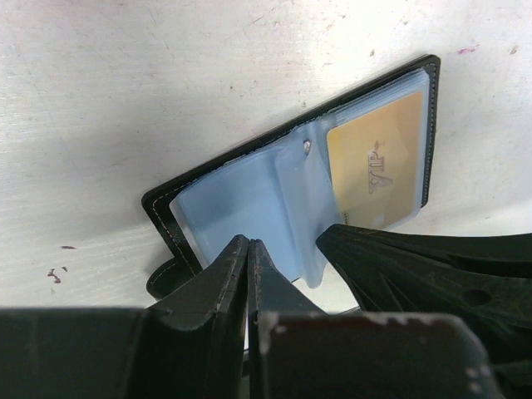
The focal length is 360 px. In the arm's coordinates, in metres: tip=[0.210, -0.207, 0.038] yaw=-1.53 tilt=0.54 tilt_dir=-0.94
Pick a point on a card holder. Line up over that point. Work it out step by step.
Card holder: pixel (258, 194)
Spot straight below the gripper: (227, 215)
Gap right in the picture ≈ 0.016 m
Gap up in the picture ≈ 0.006 m
Picture right, in the arm's axes = (cos(yaw), sin(yaw)) = (cos(-1.53), sin(-1.53)) = (0.041, -0.999)
Picture up, in the arm's axes = (-sin(yaw), cos(yaw)) = (0.999, 0.041)
Move = gap right × picture right + gap up × picture up = 0.016 × (0.041, -0.999) + 0.006 × (0.999, 0.041) = (0.007, -0.016) m
Goal = tip + move = (0.210, -0.207) + (0.007, -0.016) = (0.217, -0.223) m
Distance to move = √(0.007² + (-0.016)²) = 0.017 m
Lined up to begin with (within 0.02 m)? 0.017 < 0.02, so yes
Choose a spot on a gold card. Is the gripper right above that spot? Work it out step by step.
Gold card: pixel (373, 143)
Spot straight below the gripper: (227, 215)
Gap right in the picture ≈ 0.078 m
Gap up in the picture ≈ 0.023 m
Picture right, in the arm's axes = (cos(yaw), sin(yaw)) = (cos(-1.53), sin(-1.53)) = (0.041, -0.999)
Picture up, in the arm's axes = (-sin(yaw), cos(yaw)) = (0.999, 0.041)
Move = gap right × picture right + gap up × picture up = 0.078 × (0.041, -0.999) + 0.023 × (0.999, 0.041) = (0.026, -0.077) m
Goal = tip + move = (0.210, -0.207) + (0.026, -0.077) = (0.236, -0.284) m
Distance to move = √(0.026² + (-0.077)²) = 0.081 m
Lined up (within 0.02 m)? 0.081 ≥ 0.02, so no
